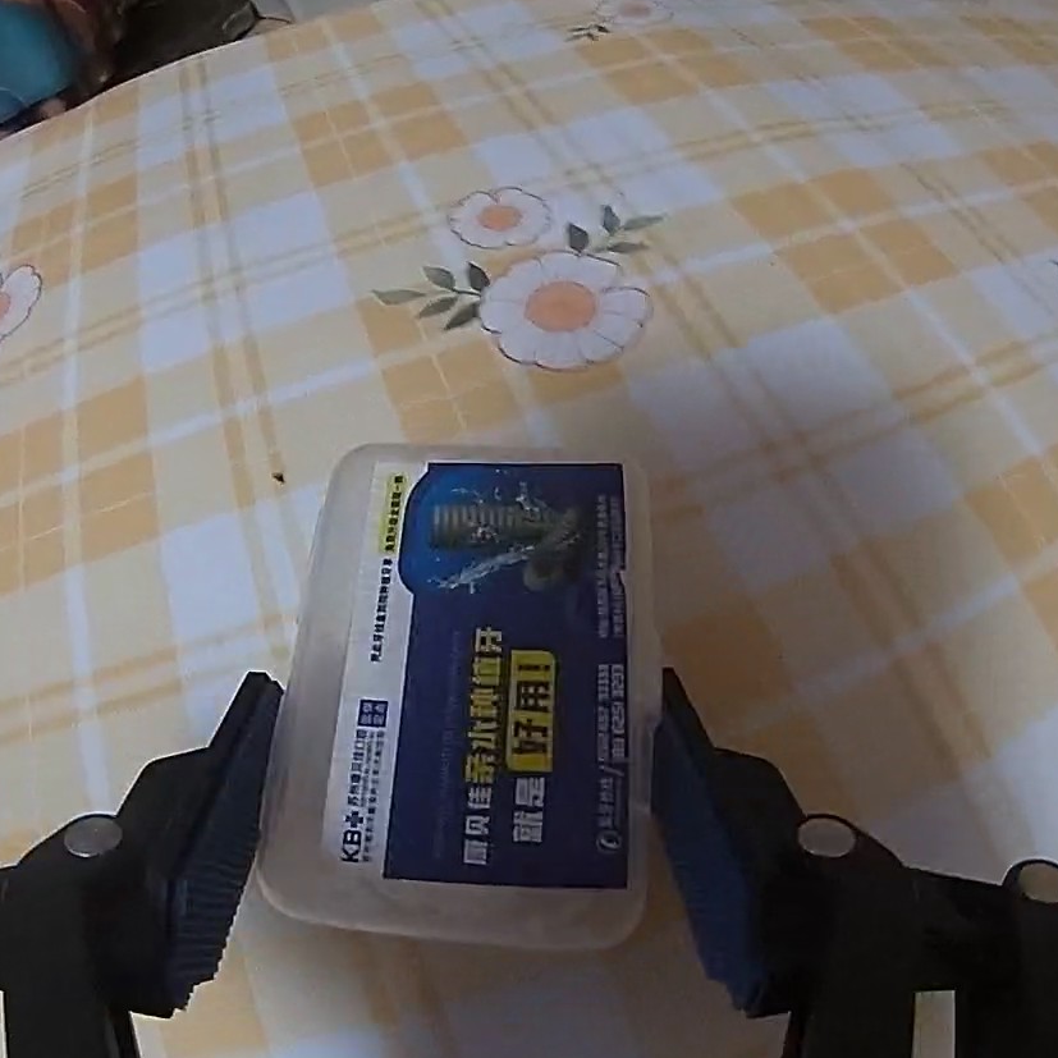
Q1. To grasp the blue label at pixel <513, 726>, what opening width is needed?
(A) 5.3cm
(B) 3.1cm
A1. B

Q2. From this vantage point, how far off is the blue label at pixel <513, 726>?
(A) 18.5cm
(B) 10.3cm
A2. B

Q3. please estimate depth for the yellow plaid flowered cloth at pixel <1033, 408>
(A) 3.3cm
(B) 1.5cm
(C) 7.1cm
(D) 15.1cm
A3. D

